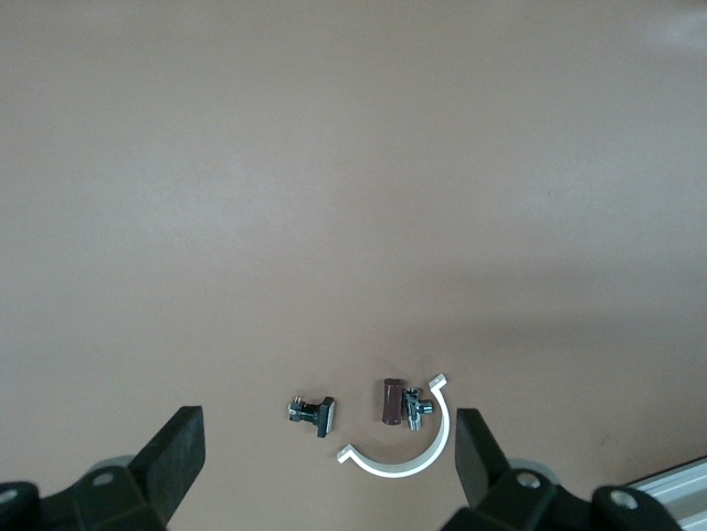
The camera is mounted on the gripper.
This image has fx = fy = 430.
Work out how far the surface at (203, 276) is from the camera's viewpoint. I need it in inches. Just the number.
24.6
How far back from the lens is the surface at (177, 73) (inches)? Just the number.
23.6
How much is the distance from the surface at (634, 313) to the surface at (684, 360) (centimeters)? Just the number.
10.6
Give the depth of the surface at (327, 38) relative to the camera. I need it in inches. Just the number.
23.5
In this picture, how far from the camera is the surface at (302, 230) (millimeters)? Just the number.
619
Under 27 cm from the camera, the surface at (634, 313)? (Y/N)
N.
